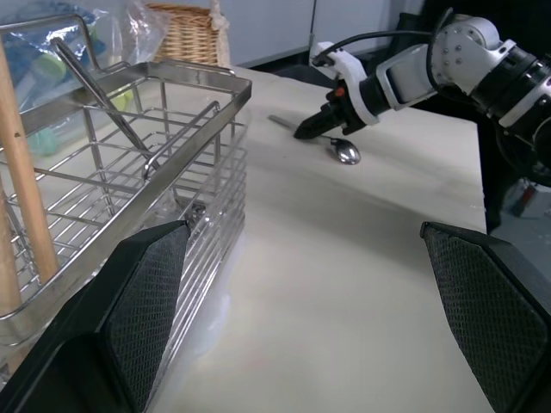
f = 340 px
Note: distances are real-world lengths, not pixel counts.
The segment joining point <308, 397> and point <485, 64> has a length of 315 mm.
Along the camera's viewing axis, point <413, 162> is 465 mm out.
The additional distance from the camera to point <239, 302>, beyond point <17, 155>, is 123 mm.
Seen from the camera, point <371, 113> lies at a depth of 408 mm.
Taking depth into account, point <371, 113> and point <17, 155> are 364 mm apart.
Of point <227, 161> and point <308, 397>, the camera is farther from point <227, 161>.
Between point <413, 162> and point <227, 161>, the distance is 322 mm.
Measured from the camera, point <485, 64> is 305 mm away.
